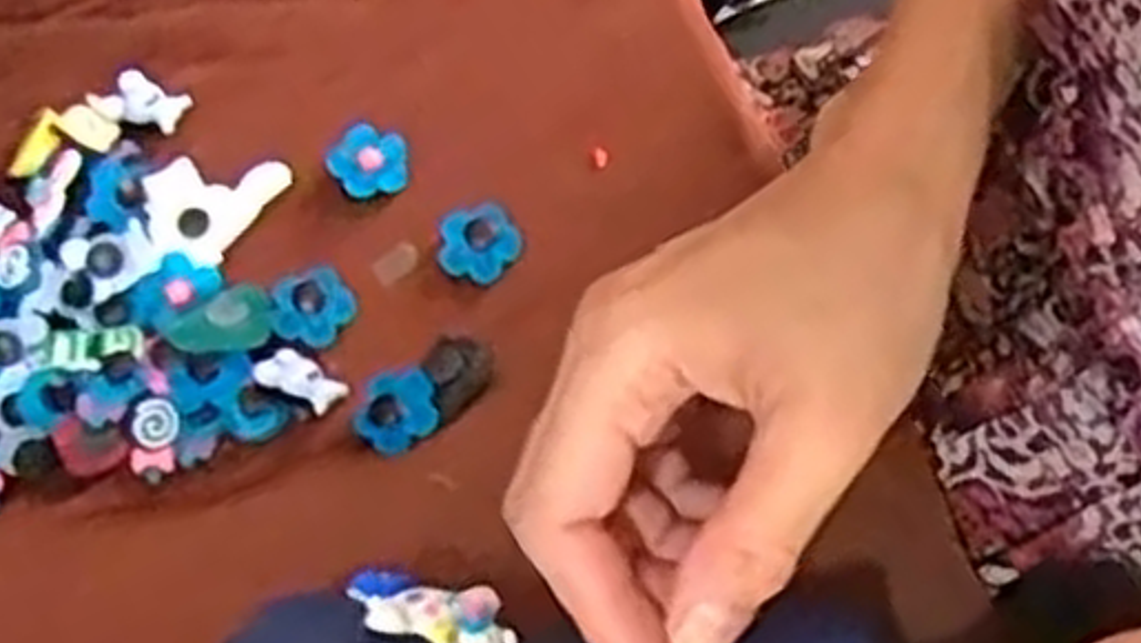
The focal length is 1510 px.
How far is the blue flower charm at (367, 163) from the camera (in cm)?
48.6
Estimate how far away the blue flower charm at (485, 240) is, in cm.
47.2
